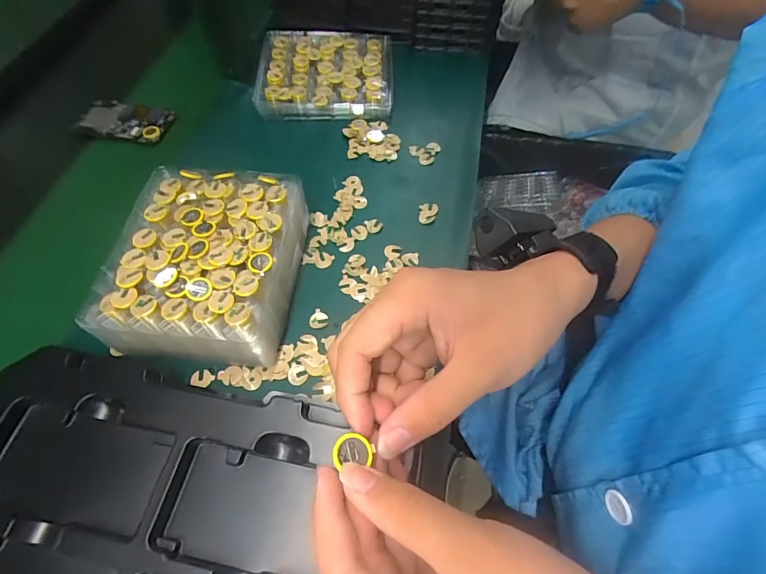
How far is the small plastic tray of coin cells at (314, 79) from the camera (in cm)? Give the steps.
Edges: (256, 74), (392, 74)
Real size ≈ 18.1 cm
Apparent size = 392 - 256 = 136 px
Focal length ≈ 410 px
Distance = focal length · real size / apparent size = 410 · 18.1 / 136 = 54.6 cm
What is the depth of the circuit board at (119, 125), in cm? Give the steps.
Edges: (81, 116), (170, 128)
Real size ≈ 11.7 cm
Apparent size = √((170 - 81)² + (128 - 116)²) = 90 px
Distance = focal length · real size / apparent size = 410 · 11.7 / 90 = 53.3 cm
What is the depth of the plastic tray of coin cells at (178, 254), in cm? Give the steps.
Edges: (100, 269), (299, 268)
Real size ≈ 18.3 cm
Apparent size = √((299 - 100)² + (269 - 268)²) = 199 px
Distance = focal length · real size / apparent size = 410 · 18.3 / 199 = 37.7 cm
